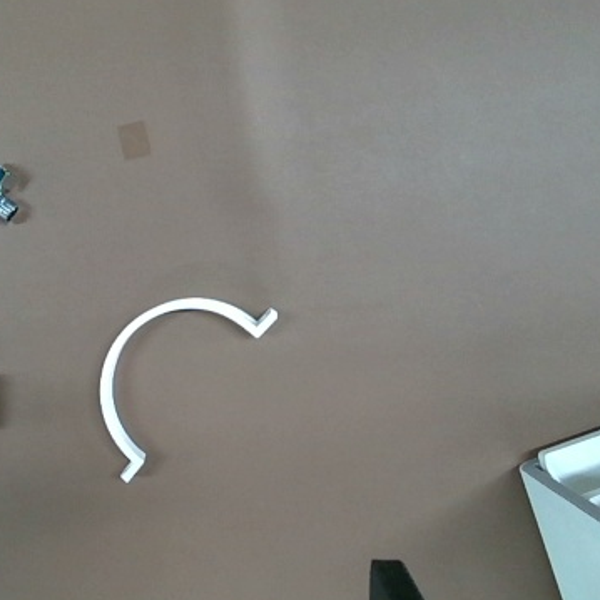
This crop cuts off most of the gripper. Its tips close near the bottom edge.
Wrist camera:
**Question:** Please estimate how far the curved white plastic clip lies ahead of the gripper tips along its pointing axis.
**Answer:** Close to 41.1 cm.

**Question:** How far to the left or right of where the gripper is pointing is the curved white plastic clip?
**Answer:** I'd say 3.9 cm to the right.

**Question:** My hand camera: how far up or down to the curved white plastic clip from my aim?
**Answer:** Roughly 3.2 cm up.

